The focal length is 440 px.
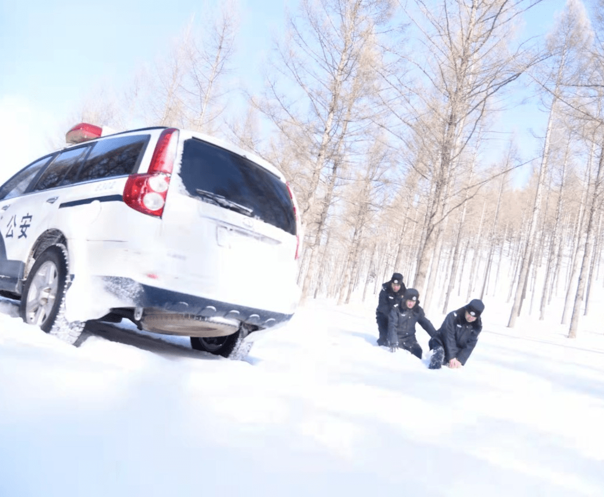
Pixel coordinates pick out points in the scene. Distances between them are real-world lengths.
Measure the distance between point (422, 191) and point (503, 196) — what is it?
82.2ft

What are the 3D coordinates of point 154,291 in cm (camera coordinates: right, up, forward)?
(-89, -26, 262)

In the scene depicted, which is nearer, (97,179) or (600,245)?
(97,179)

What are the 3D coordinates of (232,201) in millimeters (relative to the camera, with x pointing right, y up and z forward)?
(-476, 319, 2979)

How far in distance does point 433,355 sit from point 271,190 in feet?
10.2

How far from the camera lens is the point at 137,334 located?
442 centimetres

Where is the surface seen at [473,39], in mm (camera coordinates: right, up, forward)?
(3334, 4065, 8516)

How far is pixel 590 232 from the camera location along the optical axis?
52.3ft

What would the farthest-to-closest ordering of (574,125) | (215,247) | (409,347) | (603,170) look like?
(603,170)
(574,125)
(409,347)
(215,247)

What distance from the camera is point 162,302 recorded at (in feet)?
8.73

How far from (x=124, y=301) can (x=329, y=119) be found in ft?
36.4

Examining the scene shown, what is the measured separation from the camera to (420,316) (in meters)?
6.41

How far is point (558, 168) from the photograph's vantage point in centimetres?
2362

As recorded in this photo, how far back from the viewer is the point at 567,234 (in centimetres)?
4250

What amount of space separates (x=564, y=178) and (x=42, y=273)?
26.4 meters

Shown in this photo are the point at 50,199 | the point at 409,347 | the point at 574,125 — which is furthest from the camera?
the point at 574,125

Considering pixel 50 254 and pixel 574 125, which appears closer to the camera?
pixel 50 254

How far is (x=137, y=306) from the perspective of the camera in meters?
2.66

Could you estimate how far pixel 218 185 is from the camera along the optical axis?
2.95 m

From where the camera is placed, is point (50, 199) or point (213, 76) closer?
point (50, 199)

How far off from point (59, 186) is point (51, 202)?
7.1 inches

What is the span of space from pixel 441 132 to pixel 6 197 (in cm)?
760

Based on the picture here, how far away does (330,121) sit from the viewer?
12805 mm
